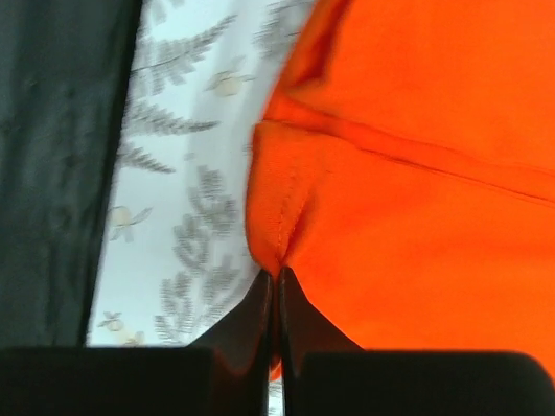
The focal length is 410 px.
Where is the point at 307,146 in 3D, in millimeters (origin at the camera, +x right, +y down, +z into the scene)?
(12, -25, 168)

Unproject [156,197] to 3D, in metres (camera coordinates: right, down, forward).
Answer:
(-0.053, -0.005, 0.179)

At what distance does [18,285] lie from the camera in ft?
0.596

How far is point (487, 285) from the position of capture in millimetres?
186

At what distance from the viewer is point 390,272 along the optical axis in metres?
0.182

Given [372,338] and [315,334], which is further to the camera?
[372,338]

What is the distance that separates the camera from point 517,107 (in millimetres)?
174

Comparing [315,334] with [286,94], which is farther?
[286,94]

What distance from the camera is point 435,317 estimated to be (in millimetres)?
187

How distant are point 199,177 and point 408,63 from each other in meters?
0.099

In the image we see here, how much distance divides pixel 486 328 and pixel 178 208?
154 mm

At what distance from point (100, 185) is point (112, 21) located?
66 mm

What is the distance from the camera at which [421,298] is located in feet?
0.607

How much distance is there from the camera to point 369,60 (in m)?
0.169

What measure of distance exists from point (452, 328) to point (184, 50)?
17.1 cm

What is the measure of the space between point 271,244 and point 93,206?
80 millimetres

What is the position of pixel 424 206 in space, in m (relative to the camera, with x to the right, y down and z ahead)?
(0.064, -0.001, 0.178)

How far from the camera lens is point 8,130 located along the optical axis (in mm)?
170

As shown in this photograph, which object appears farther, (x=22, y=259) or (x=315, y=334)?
(x=22, y=259)

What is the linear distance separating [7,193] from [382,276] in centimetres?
16.6

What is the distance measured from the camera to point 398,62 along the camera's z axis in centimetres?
17.0
